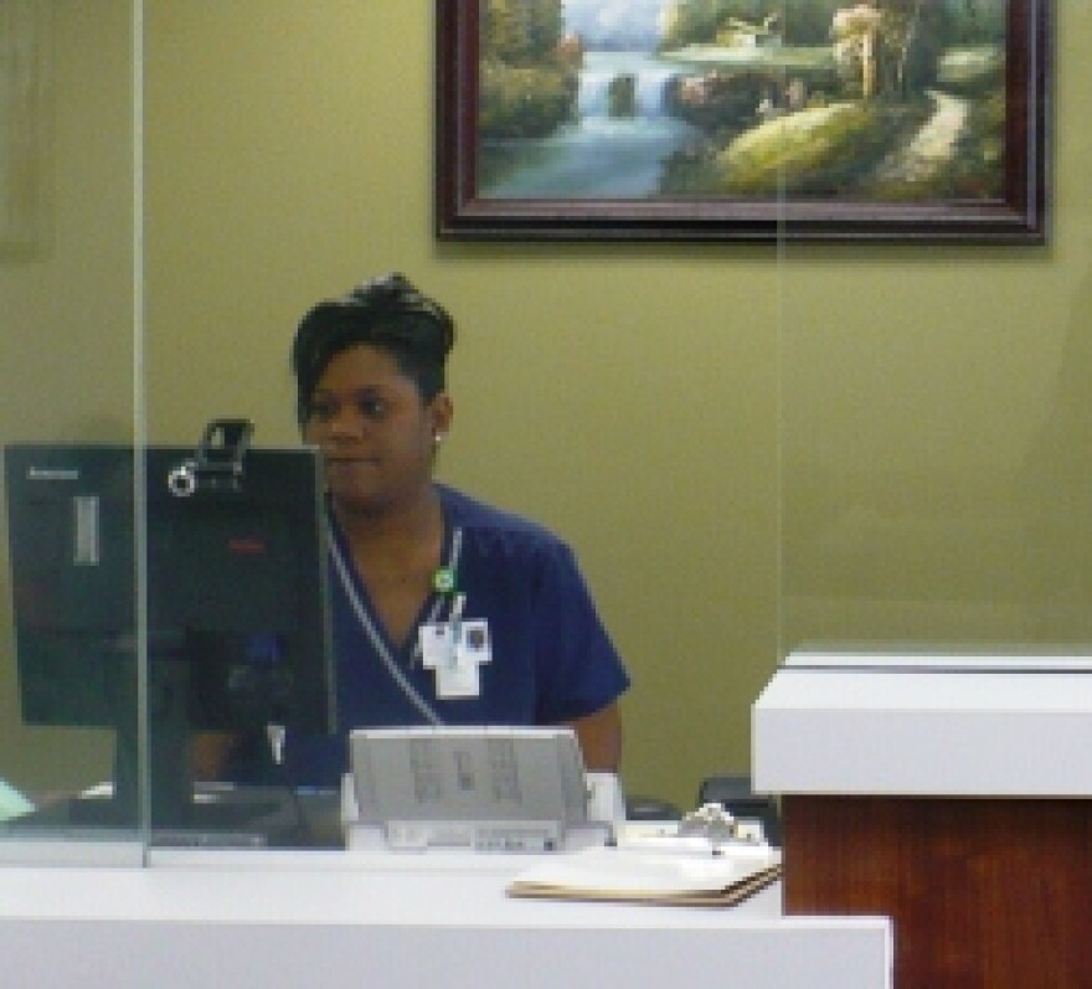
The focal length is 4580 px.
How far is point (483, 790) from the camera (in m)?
4.807
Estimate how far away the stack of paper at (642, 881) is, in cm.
369.5
